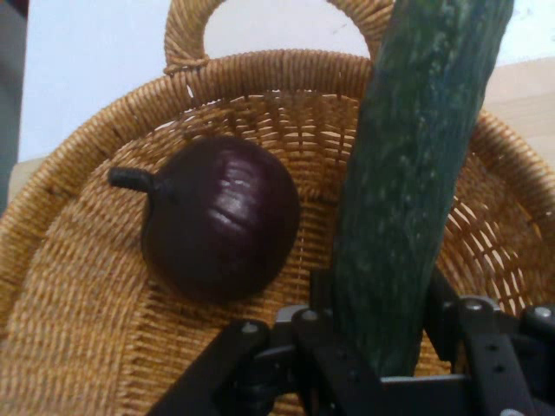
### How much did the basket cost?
I can't tell from the photo what the basket cost.

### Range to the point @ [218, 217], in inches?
8.6 inches

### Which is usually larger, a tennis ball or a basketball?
A basketball is larger than a tennis ball.

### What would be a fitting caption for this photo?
A black gripper holds a long green cucumber over a woven basket with a round, dark purple item inside.

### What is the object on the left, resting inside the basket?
It is a round, shiny, dark purple fruit or vegetable with a short dark stem.

